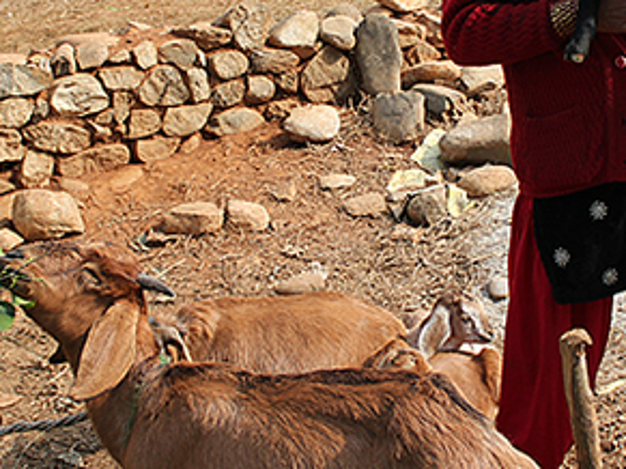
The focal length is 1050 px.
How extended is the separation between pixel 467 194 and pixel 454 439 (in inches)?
148

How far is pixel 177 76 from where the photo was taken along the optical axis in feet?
21.5

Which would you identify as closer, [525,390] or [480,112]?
[525,390]

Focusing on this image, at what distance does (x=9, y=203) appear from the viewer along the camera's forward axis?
620 cm

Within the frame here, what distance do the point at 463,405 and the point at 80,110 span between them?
4.57 meters

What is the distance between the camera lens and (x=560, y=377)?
2790mm

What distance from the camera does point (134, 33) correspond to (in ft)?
22.2

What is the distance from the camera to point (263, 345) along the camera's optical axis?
3.41 m

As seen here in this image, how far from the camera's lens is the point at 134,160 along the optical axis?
6616mm

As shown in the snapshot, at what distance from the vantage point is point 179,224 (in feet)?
18.8

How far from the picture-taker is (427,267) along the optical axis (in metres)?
5.13

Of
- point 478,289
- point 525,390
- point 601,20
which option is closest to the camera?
point 601,20

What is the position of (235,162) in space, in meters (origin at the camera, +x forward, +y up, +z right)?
(6.57, 0.45, -0.48)

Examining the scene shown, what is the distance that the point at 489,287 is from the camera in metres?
4.84

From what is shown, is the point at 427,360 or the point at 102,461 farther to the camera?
the point at 102,461

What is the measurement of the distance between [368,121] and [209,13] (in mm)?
2808

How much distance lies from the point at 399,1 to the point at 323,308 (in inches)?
167

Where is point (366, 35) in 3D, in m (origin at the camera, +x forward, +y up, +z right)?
(6.84, 1.31, 0.36)

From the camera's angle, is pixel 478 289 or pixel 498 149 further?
pixel 498 149

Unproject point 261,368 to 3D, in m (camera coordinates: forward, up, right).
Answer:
(3.38, -0.42, -0.16)

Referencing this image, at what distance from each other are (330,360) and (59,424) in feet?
3.57

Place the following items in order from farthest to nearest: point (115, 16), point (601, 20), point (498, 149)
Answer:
point (115, 16)
point (498, 149)
point (601, 20)

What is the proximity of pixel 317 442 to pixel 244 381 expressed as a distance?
0.98 ft
